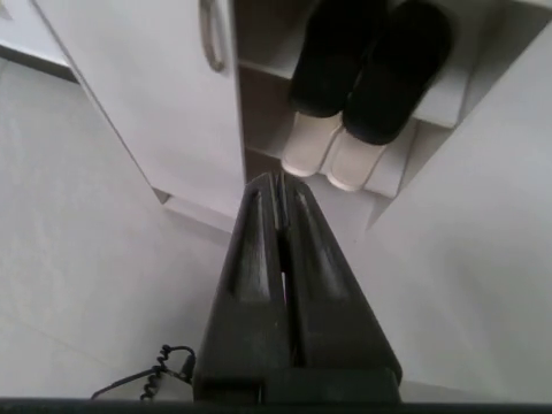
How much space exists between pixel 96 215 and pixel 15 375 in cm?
47.8

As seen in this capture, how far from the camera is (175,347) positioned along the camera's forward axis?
0.950m

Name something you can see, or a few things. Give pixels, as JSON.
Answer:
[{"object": "open door", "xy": [505, 230]}]

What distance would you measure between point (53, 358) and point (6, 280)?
27.6 centimetres

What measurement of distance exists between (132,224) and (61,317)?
31.9 centimetres

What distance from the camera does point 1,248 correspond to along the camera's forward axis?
105.2 cm

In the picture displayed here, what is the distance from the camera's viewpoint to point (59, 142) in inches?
45.17

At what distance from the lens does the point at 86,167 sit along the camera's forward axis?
3.654ft

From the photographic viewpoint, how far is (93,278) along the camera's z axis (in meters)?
1.009

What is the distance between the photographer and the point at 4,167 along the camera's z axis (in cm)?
112.9

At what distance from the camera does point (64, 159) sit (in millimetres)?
1126

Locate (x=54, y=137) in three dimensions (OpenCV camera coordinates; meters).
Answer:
(-0.716, -0.225, 1.154)

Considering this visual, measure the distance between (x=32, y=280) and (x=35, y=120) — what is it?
1.731 ft

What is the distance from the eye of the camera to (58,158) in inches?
44.45

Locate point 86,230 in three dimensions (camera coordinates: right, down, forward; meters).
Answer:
(-0.549, 0.068, 1.046)
